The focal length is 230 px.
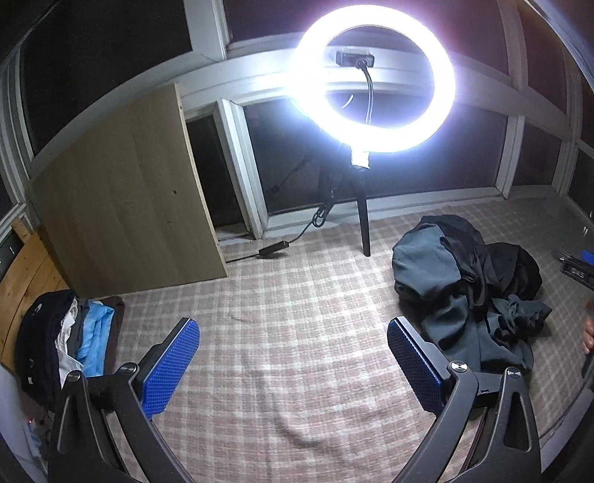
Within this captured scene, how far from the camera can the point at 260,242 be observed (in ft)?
1.759

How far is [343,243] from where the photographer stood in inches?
19.25

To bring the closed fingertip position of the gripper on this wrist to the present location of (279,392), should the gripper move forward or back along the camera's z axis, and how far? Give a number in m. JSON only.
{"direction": "forward", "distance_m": 0.141}

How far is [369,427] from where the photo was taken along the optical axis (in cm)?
21.3

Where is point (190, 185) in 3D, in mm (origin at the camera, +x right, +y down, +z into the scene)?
(-187, -114, 375)

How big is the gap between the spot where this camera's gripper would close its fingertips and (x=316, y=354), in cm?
22.1

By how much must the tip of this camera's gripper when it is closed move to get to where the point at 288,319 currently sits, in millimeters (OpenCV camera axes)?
(-7, 83, 236)

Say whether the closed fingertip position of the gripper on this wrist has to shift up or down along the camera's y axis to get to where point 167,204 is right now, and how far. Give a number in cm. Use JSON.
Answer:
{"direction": "up", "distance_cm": 11.9}

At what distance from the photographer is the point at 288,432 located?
0.739 ft

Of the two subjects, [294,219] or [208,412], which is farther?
[294,219]

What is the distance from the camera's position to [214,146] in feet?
1.470

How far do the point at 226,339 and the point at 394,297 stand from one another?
296 mm

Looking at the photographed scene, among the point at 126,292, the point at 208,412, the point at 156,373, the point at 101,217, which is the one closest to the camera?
the point at 156,373

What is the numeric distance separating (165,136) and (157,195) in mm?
114

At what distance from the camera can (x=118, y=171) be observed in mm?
337

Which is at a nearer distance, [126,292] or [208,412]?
[208,412]

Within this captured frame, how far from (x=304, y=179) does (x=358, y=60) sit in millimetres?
311

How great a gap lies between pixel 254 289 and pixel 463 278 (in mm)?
369

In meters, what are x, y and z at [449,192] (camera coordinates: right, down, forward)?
(0.446, -0.160, 0.531)

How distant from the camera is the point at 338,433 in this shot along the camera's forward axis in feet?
0.705

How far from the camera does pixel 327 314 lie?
364mm

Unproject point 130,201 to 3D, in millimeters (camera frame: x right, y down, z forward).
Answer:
(-330, -94, 371)

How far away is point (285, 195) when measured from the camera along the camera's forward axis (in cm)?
56.2

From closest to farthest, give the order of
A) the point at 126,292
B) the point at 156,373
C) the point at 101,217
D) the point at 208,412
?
the point at 156,373 < the point at 208,412 < the point at 101,217 < the point at 126,292

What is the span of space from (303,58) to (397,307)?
427mm

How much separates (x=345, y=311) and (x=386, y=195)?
0.349 metres

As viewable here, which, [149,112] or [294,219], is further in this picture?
[294,219]
